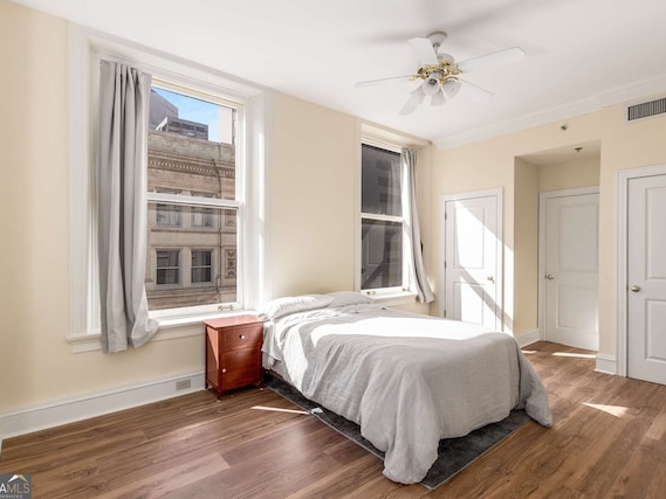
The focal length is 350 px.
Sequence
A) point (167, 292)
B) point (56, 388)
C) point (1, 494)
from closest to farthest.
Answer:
point (1, 494) → point (56, 388) → point (167, 292)

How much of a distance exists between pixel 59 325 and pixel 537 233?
5.41m

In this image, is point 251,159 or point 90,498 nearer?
point 90,498

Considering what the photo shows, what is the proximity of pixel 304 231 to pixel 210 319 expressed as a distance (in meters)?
1.35

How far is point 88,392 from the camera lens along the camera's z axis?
2622mm

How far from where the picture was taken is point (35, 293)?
2.43 metres

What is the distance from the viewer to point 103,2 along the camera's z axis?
2.35 m

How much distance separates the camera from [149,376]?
2897 millimetres

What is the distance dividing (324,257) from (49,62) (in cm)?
285

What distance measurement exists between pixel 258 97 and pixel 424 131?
7.81 feet

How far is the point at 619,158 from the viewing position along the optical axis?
361 centimetres

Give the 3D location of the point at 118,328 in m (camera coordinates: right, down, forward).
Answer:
(-1.63, 0.61, 2.68)

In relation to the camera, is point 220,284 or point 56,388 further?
point 220,284

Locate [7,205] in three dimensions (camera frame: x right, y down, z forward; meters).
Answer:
(-2.17, -0.30, 2.33)

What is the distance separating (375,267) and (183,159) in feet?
9.06

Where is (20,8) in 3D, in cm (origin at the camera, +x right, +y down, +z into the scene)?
(-212, -164, 238)

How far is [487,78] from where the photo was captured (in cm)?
333

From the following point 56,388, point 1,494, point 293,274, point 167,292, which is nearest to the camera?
point 1,494

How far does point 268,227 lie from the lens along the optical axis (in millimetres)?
3551

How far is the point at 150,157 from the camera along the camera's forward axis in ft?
10.2

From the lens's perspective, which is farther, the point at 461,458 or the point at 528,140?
the point at 528,140

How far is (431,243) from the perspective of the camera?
531 cm

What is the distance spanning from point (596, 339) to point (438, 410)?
363 cm
